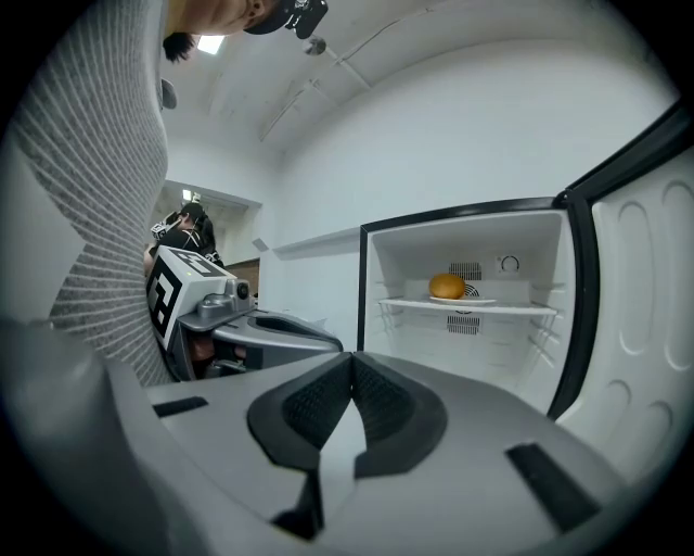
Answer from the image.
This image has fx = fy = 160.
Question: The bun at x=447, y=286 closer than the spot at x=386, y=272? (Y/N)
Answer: Y.

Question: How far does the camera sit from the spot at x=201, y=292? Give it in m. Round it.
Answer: Estimated at 0.11 meters.

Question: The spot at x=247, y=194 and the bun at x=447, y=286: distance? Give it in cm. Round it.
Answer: Somewhere around 254 centimeters.

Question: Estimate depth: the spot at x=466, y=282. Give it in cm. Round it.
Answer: Around 39 centimeters.

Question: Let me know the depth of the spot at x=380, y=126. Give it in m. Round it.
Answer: About 1.06 meters from the camera.

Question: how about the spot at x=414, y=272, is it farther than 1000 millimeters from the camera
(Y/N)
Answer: N.

